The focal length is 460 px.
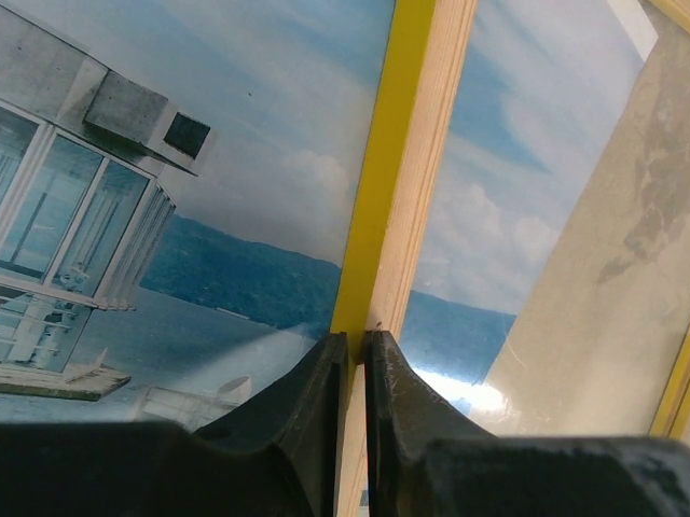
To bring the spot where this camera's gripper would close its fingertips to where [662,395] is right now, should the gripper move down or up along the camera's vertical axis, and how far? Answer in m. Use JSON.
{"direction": "down", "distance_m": 0.081}

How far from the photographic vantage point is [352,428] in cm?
16.6

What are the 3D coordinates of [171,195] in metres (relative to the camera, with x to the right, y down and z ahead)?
(-0.046, -0.017, 0.128)

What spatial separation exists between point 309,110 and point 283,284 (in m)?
0.06

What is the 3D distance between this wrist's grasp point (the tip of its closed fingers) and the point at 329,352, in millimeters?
30

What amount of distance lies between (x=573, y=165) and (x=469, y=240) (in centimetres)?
6.7

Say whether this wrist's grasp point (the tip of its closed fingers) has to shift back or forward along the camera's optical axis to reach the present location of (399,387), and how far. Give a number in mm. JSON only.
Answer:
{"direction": "back", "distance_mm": 54}

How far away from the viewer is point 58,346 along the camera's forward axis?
0.410 feet

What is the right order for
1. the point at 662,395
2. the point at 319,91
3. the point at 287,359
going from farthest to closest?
the point at 662,395, the point at 287,359, the point at 319,91

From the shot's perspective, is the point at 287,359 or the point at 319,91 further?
the point at 287,359

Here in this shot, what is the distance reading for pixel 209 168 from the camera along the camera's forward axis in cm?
13.0

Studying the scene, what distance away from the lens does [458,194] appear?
0.576 ft

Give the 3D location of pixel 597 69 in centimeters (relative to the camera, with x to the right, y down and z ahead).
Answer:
(11.1, -8.3, 19.5)

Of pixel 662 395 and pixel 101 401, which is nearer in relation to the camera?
pixel 101 401

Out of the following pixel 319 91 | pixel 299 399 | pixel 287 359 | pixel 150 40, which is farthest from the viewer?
pixel 287 359

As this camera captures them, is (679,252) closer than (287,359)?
No

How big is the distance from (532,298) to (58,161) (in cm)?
19.9

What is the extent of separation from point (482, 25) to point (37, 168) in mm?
141

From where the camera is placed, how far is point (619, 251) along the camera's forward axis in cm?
25.2

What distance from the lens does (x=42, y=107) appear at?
0.359 feet

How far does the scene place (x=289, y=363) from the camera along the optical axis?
0.16 m

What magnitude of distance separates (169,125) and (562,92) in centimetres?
15.5

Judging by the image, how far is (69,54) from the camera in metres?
0.11

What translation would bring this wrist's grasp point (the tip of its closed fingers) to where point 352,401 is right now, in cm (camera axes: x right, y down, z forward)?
(-0.2, 2.3, 1.3)

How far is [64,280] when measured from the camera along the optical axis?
121 mm

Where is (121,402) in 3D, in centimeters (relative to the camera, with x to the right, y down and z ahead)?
(-6.4, 4.1, 13.7)

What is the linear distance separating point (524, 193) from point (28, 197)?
17.1 centimetres
